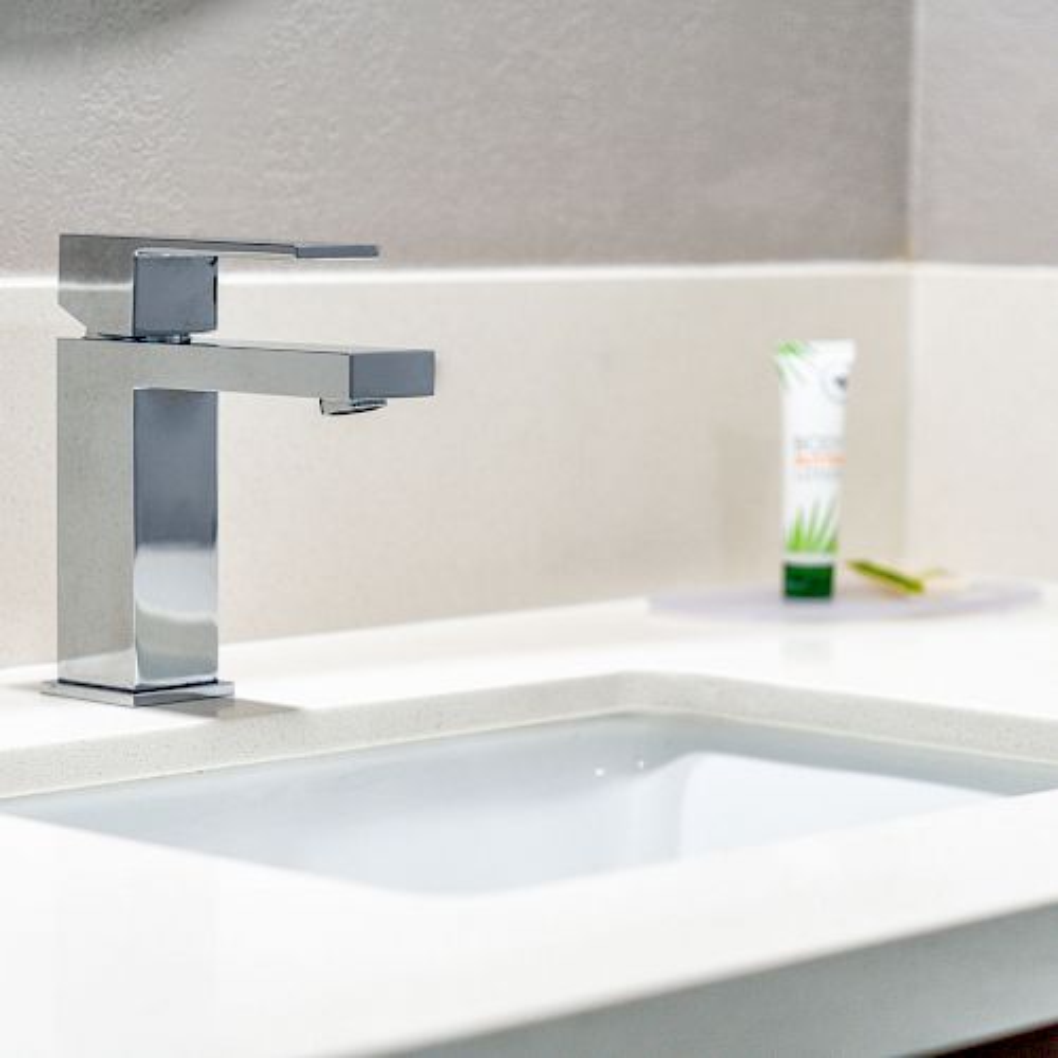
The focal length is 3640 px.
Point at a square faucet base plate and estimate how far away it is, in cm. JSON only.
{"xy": [138, 695], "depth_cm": 126.3}
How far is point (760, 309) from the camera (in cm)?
159.4
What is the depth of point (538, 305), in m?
1.50
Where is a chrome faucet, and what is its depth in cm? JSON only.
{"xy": [168, 451], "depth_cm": 127.0}
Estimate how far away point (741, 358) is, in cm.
158.7
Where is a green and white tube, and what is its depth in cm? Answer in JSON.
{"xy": [813, 460], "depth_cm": 152.7}
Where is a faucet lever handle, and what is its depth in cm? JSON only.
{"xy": [161, 278], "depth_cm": 126.5}
